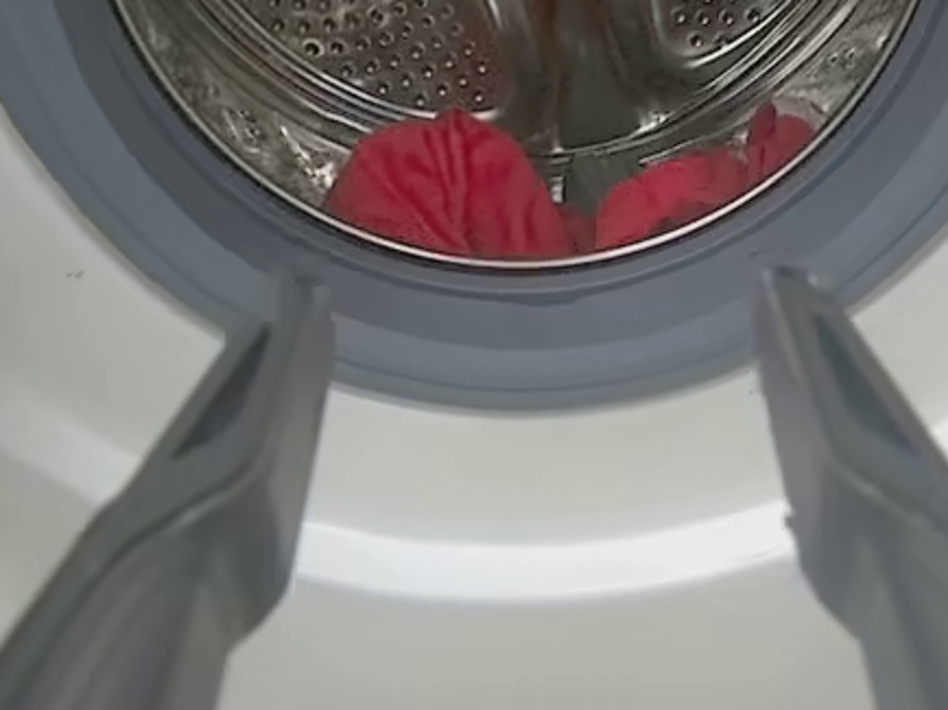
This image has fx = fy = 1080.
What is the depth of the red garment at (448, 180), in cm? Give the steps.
Real span ≈ 10.9 cm
Edges: (345, 162), (554, 200)
Apparent span = √((554 − 345)² + (200 − 162)²) = 212 px
Distance from the camera = focal length × real span ÷ apparent span = 1080 × 10.9 ÷ 212 = 55.5 cm
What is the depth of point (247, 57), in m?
0.720
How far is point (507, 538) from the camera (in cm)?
43.8
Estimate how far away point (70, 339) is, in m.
0.383
